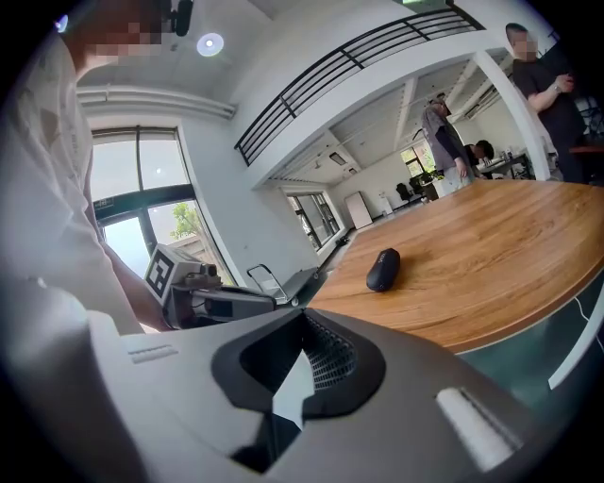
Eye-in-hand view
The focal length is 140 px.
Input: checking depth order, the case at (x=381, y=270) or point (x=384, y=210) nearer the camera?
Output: case at (x=381, y=270)
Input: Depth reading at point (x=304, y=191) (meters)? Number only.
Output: 4.90
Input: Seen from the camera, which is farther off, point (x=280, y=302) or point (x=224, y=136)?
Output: point (x=224, y=136)
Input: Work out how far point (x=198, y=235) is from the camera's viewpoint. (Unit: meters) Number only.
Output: 2.29
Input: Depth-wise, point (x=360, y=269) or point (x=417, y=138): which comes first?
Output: point (x=360, y=269)
